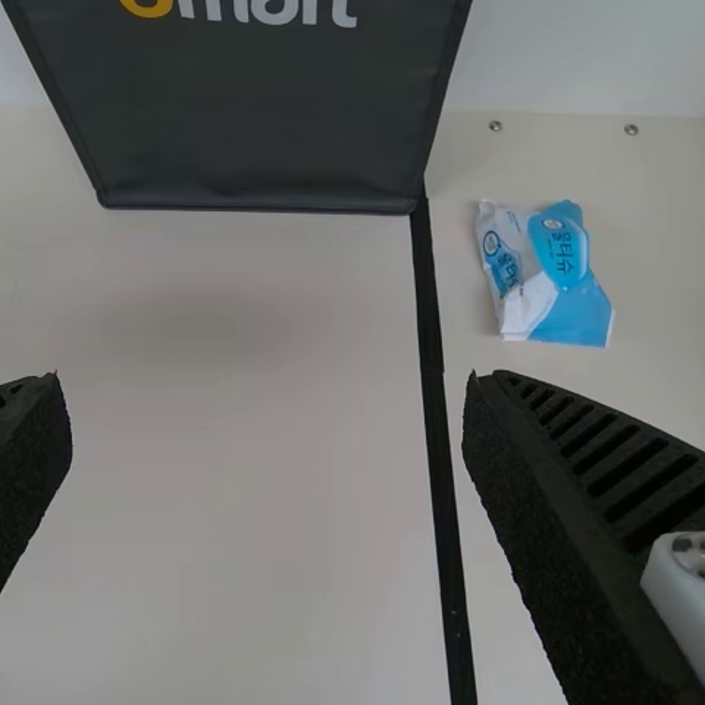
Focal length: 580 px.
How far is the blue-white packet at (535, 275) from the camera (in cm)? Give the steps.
True span ≈ 7.9 cm
Endpoints: (490, 287), (588, 261)
Span in pixels = √((588 − 490)² + (287 − 261)²) = 101 px
Distance = focal length × true span ÷ span in pixels = 580 × 7.9 ÷ 101 = 45.4 cm
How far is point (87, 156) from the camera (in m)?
0.486
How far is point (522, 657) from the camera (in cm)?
38.4
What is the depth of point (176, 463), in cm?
43.8
